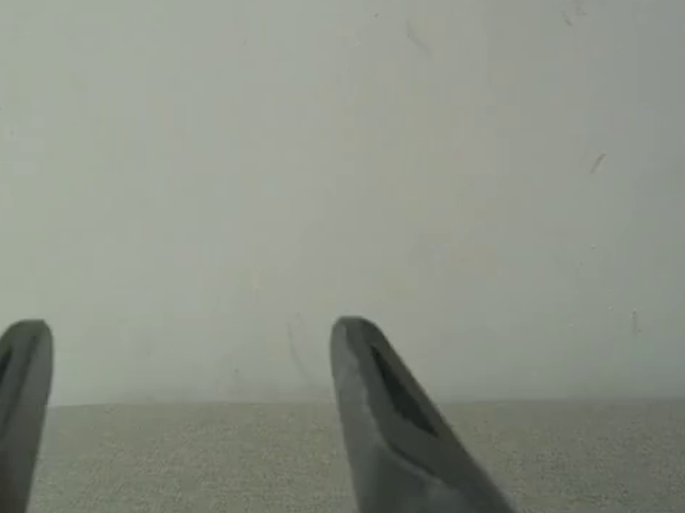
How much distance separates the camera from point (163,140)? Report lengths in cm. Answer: 53.2 cm
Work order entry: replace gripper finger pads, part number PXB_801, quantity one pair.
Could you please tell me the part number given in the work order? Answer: The part number given is PXB_801.
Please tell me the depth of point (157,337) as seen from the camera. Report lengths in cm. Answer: 60.7 cm
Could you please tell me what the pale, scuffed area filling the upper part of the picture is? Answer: It looks like a plain, pale wall.
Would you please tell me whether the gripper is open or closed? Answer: The gripper is open, with its fingers apart.
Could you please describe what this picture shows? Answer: Two dark grey gripper fingers reach up from the bottom of the view, in front of a pale, lightly scuffed wall and a speckled grey-beige surface.
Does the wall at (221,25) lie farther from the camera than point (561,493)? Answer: yep
